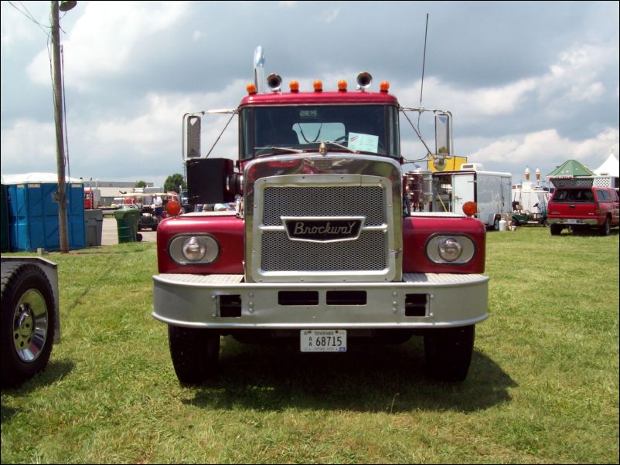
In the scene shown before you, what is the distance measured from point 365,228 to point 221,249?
1.13 meters

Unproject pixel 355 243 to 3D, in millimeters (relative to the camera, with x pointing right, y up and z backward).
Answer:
(318, -79, -4266)

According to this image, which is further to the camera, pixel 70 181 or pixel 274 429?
pixel 70 181

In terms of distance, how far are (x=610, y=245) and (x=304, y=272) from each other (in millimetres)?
1930

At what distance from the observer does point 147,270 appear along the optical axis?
1214cm

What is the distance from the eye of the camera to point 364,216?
4.23 metres

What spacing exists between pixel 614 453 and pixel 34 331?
434 centimetres

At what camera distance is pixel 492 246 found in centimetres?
1888

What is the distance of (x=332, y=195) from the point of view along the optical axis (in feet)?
13.9

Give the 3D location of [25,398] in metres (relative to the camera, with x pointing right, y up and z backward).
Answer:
(-2.10, -1.23, -4.46)

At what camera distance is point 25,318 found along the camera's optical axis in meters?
4.86

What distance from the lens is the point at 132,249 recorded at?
1744 cm

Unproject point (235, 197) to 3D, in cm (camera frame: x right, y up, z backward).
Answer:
(-74, 35, -604)

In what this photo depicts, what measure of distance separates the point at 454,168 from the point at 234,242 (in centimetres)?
2596

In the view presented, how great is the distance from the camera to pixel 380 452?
3566mm

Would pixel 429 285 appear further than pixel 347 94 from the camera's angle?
No

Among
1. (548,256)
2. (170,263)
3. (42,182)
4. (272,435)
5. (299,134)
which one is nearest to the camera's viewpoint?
(272,435)

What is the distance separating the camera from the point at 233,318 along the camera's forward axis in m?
4.12

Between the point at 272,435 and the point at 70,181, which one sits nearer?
the point at 272,435

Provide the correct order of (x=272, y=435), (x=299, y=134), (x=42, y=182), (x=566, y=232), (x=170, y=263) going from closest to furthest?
(x=272, y=435) < (x=170, y=263) < (x=299, y=134) < (x=42, y=182) < (x=566, y=232)

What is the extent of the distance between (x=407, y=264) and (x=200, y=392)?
187 centimetres

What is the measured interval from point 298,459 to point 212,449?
0.52 metres

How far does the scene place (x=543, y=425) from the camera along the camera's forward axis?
3918mm
